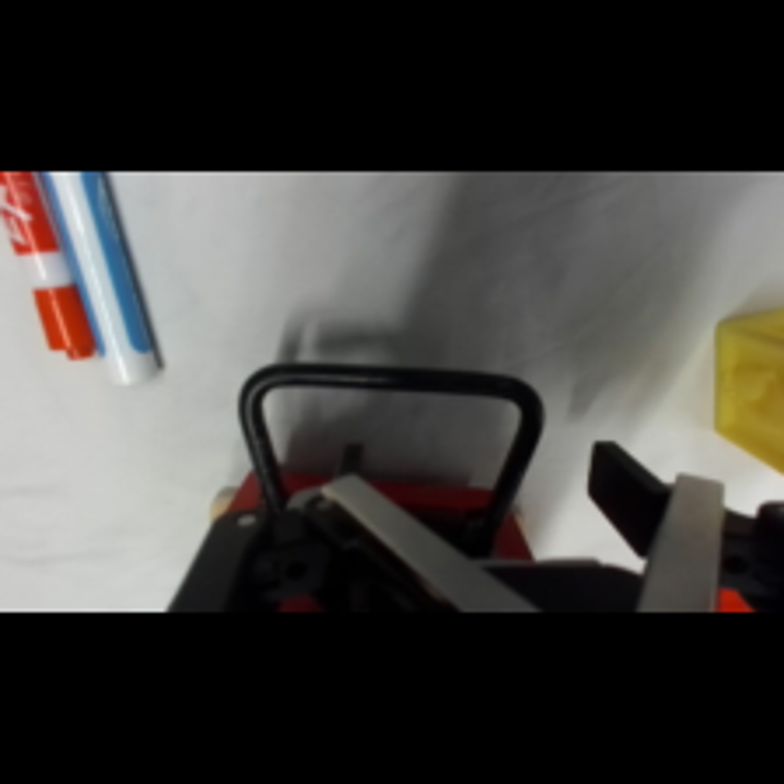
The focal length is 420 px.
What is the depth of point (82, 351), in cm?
17.0
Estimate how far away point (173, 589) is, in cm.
23.0
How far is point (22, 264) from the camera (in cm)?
15.6
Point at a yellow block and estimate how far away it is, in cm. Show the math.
Pixel: (750, 351)
Opposite edges: (750, 316), (750, 453)
Apparent span = 453 − 316 = 137 px
Real span ≈ 5.8 cm
Distance from the camera = focal length × real span / apparent span = 420 × 5.8 / 137 = 17.8 cm
